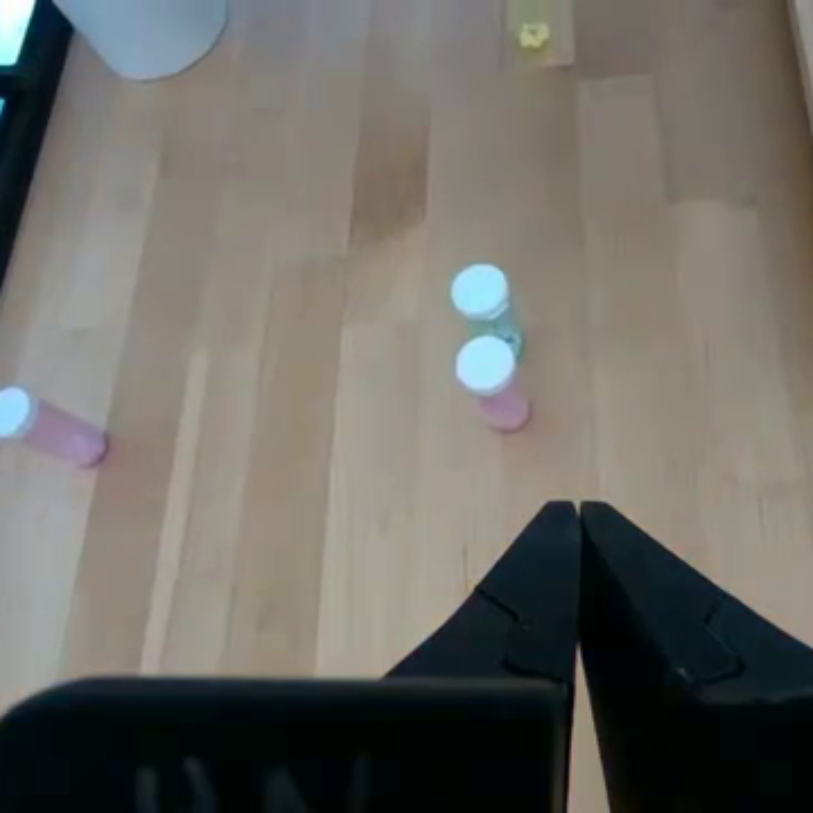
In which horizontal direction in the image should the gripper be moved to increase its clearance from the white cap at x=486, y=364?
right

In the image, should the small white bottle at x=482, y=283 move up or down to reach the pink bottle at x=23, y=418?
down

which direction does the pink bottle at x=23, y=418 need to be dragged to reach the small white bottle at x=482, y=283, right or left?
right

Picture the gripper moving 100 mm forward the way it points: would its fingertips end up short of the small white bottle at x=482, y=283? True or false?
true

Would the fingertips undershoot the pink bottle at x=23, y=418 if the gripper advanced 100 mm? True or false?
true

